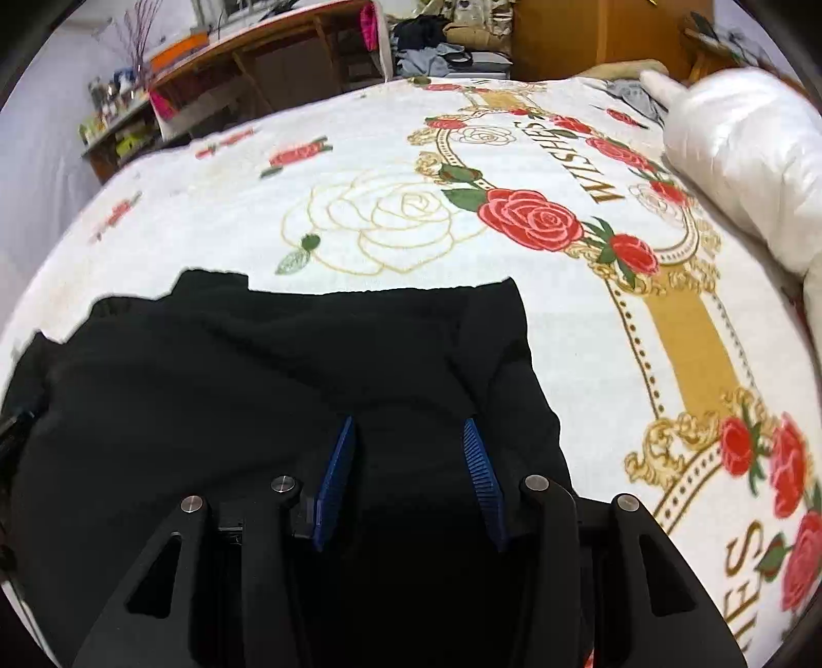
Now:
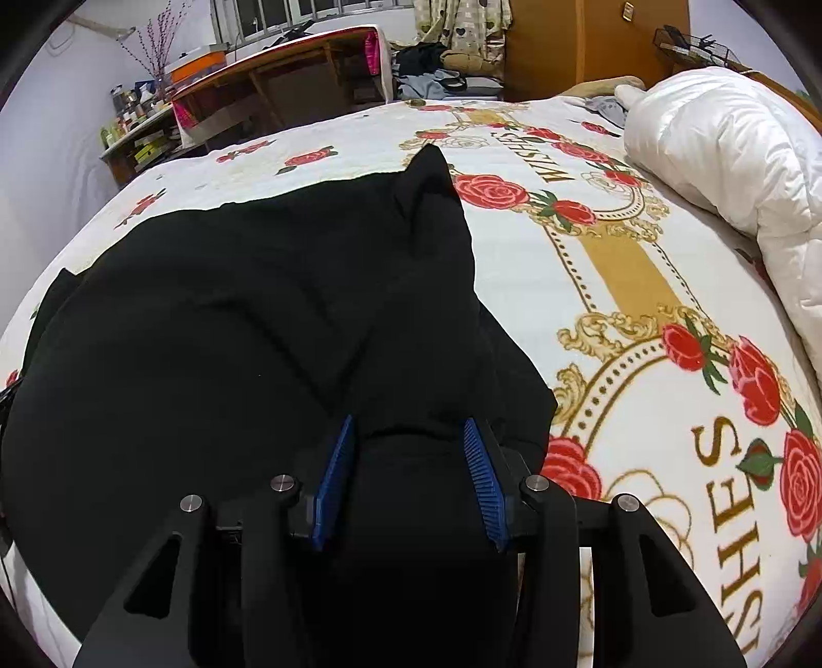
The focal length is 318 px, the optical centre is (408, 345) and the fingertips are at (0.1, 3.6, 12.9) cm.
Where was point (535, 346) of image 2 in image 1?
[599, 478]
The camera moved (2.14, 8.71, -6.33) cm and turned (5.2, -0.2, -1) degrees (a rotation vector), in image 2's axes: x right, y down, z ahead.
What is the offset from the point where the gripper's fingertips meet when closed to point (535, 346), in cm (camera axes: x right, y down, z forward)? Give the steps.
In image 1: (599, 478)
Lens distortion: too large to triangulate
Depth ≈ 19.1 cm
Right of the camera ≈ 8.1 cm
Down from the camera ≈ 0.0 cm
Offset = (right, down, depth) - fingertips = (8.1, 0.0, 19.1) - (0.1, 3.6, 12.9) = (8.0, -3.6, 6.2) cm
Between the fingers? no
